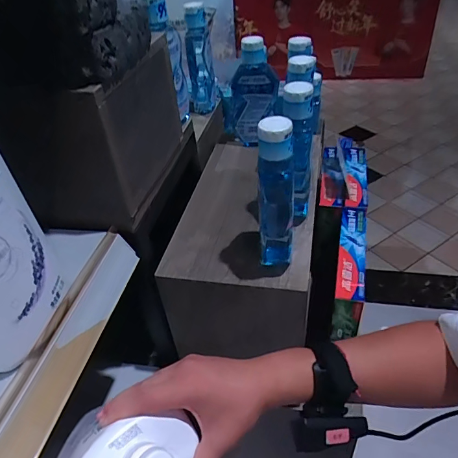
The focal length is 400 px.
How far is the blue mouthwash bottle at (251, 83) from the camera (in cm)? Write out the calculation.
Endpoints: (262, 36), (236, 137)
Actual span ≈ 18.9 cm
Apparent span = √((262 − 236)² + (137 − 36)²) = 104 px
Distance from the camera = focal length × actual span ÷ apparent span = 400 × 18.9 ÷ 104 = 72.7 cm
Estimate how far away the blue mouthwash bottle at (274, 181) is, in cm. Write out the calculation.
Endpoints: (275, 115), (275, 265)
Actual span ≈ 17.7 cm
Apparent span = 265 − 115 = 150 px
Distance from the camera = focal length × actual span ÷ apparent span = 400 × 17.7 ÷ 150 = 47.2 cm
